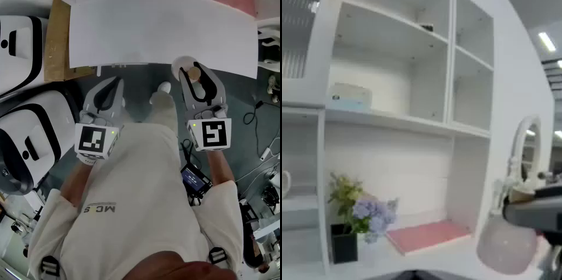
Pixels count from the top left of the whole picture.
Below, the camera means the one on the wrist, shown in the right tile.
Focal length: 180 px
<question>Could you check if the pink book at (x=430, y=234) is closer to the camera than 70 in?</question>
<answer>yes</answer>
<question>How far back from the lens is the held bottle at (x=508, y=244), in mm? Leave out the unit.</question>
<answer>171</answer>
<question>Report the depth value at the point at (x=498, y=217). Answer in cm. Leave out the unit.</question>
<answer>20.2</answer>
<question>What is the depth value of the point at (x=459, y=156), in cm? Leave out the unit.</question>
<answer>104.0</answer>
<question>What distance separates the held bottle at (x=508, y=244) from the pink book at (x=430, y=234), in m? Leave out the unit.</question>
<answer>0.758</answer>
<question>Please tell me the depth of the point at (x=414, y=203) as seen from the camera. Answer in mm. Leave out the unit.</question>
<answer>937</answer>
